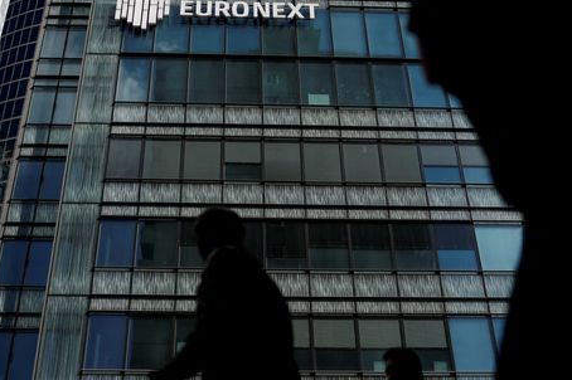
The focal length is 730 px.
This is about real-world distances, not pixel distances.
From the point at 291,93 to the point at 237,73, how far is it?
2402 mm

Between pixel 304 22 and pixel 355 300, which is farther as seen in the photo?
pixel 304 22

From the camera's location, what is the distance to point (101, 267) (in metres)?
25.0

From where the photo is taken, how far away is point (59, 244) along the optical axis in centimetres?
2521

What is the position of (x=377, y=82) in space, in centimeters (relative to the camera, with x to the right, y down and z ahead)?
(375, -443, 2970)

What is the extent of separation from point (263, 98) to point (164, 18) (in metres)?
6.14

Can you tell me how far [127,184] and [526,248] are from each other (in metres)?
24.6

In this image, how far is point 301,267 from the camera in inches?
996

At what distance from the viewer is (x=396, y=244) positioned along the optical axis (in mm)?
25847

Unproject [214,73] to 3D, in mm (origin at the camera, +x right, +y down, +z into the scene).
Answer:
(-2906, -4764, 29572)

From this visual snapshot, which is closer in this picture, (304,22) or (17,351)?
(17,351)

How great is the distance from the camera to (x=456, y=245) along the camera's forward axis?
25.9 meters

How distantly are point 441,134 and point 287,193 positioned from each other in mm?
6670

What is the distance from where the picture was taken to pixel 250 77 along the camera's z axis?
29604 millimetres

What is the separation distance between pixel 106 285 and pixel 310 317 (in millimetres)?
6889

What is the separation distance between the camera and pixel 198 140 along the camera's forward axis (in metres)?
27.7

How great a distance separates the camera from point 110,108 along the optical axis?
93.2 feet

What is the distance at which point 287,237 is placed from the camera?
2583cm

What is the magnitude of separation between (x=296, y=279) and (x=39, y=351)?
27.9 feet

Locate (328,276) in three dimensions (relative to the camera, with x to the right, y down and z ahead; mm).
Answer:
(1445, 2938, 25094)

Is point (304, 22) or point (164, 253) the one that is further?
point (304, 22)
